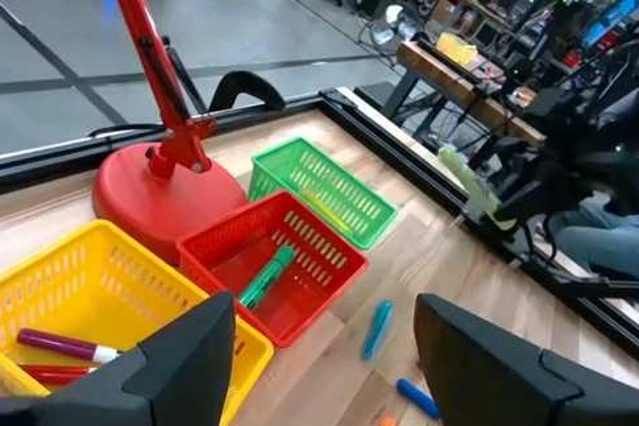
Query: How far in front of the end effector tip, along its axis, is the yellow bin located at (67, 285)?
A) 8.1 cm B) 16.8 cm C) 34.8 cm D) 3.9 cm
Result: B
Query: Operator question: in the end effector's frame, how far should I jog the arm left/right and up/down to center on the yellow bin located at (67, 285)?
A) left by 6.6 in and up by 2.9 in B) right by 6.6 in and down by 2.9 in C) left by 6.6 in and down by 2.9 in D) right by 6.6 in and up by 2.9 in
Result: C
